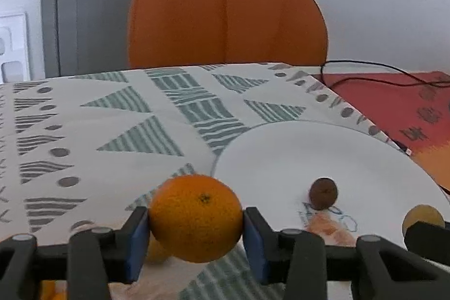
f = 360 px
- Which way must the camera pan, left or right, for the round white plate at (x=347, y=160) to leave the frame without ever passing the middle?
= left
- Counting pixel columns from the left edge, does the round white plate at (x=347, y=160) come after the middle column?
= yes
